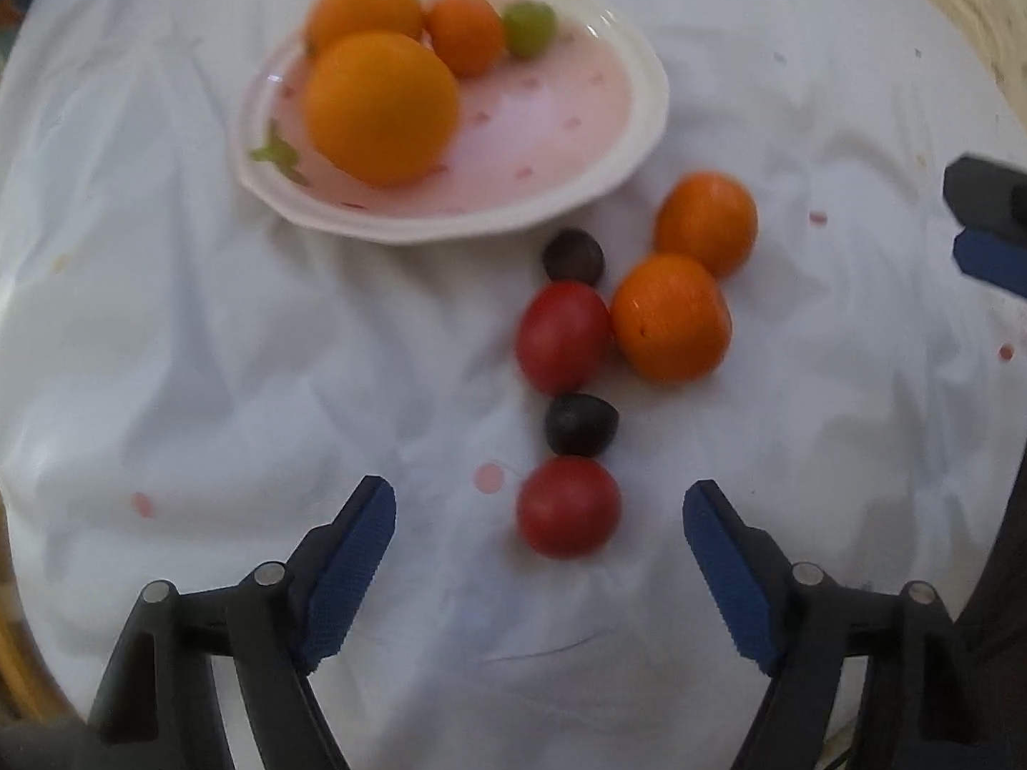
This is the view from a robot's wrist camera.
Operator: What's the minimum gripper opening that fits around the large red fruit at (566, 327)?
Robot: 2.9cm.
Operator: which one closer to camera, the green fruit at (530, 23) or the large red fruit at (566, 327)?
Robot: The large red fruit.
Operator: which one closer to camera, the pink plate at (554, 130) or the large orange at (669, 310)?
Robot: The large orange.
